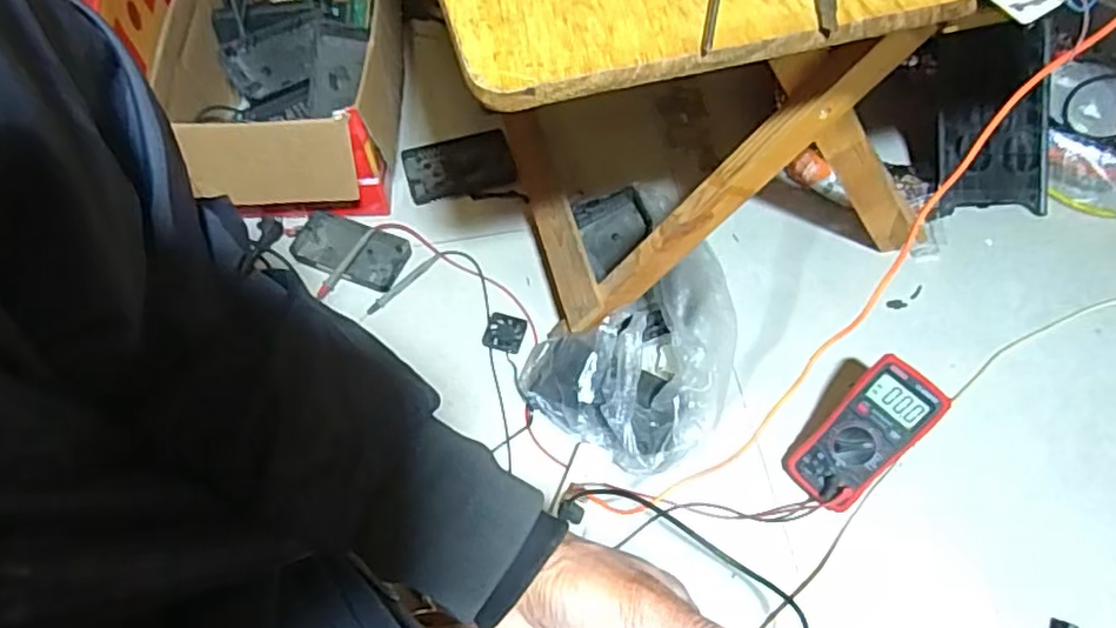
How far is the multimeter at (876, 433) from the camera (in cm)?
83.1
